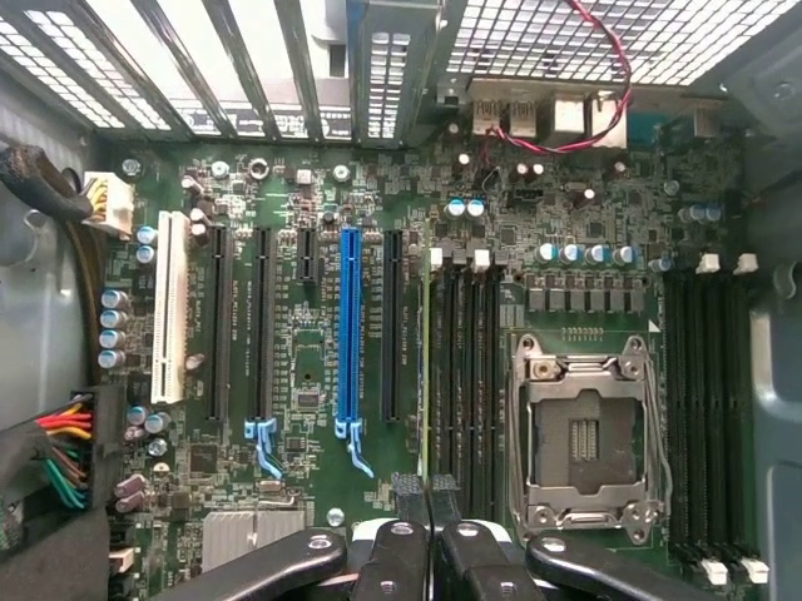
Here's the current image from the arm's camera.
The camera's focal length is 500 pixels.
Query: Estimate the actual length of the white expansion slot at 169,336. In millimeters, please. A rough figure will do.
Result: Maybe 85 mm.
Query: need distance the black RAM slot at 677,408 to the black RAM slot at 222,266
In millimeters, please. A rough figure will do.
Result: ~231 mm
